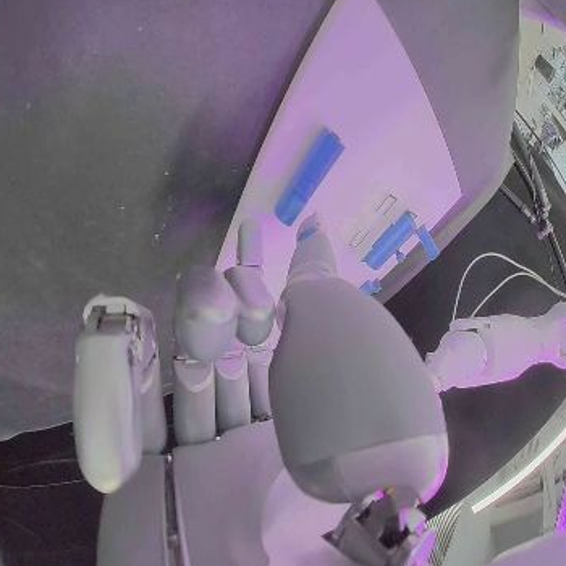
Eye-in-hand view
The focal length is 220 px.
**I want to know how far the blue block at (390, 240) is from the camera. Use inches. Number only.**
7.9

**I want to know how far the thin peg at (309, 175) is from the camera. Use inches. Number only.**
4.5

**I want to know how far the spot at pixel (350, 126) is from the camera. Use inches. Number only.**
4.4

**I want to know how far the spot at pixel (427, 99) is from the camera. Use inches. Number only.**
4.5

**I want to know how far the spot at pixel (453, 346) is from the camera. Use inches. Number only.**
12.6

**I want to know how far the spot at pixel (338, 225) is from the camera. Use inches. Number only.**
7.2

